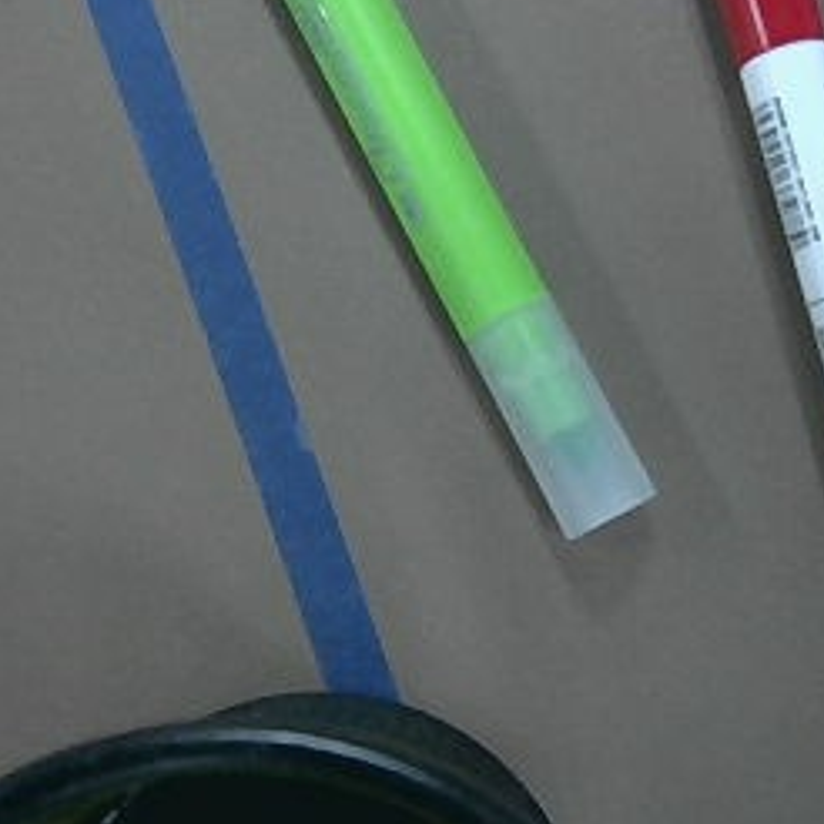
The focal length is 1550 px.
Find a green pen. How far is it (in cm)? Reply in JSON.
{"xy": [497, 296], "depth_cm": 23.8}
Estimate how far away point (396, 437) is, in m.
0.246
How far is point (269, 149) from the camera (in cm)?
25.4
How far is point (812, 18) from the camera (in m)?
0.246
